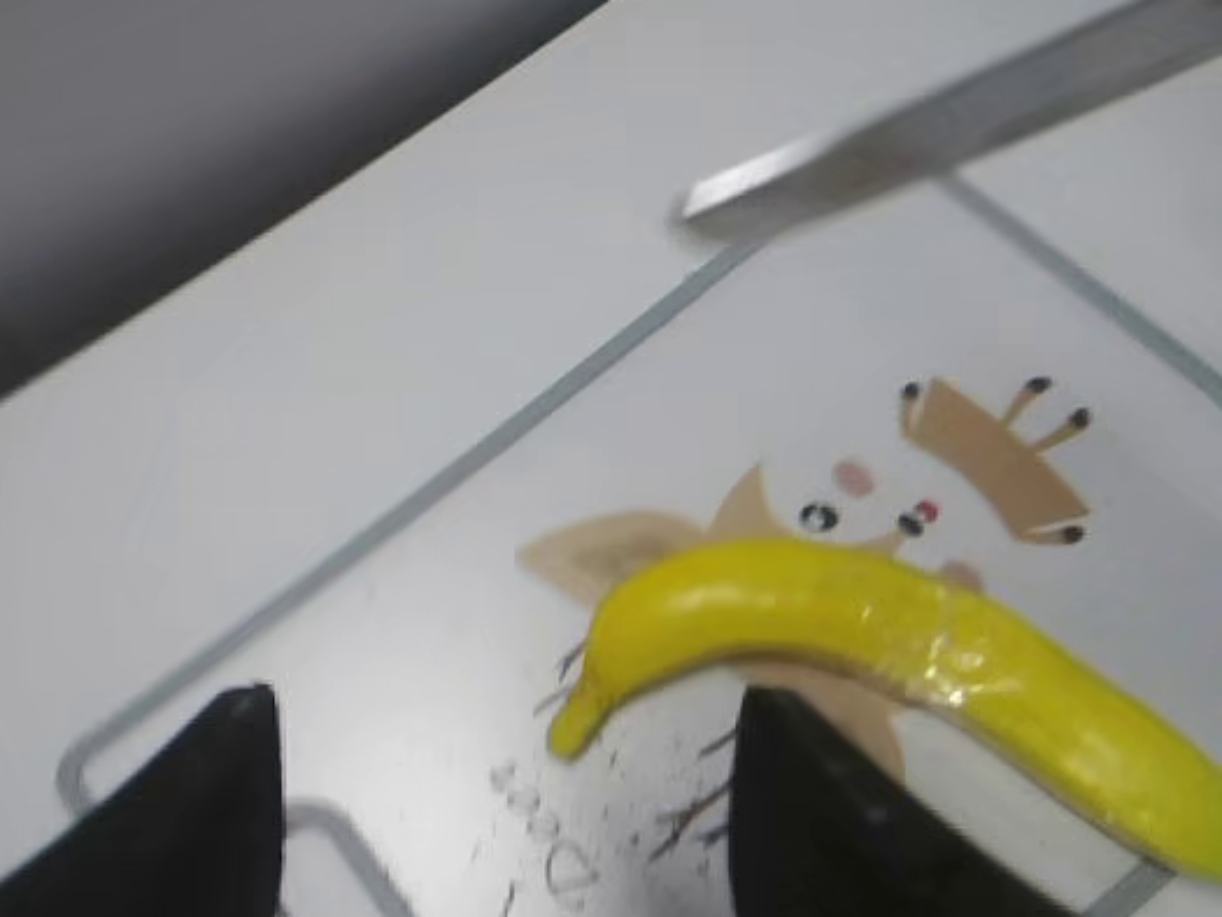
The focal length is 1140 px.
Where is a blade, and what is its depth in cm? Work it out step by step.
Location: (943, 122)
Endpoints: (945, 85), (975, 156)
Apparent span = sqrt((975 - 945)**2 + (156 - 85)**2) = 77 px
Real span ~ 3.0 cm
Depth = focal length * real span / apparent span = 1140 * 3.0 / 77 = 44.4 cm
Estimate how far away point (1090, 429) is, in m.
0.369
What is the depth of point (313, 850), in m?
0.340
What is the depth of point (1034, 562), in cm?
35.3
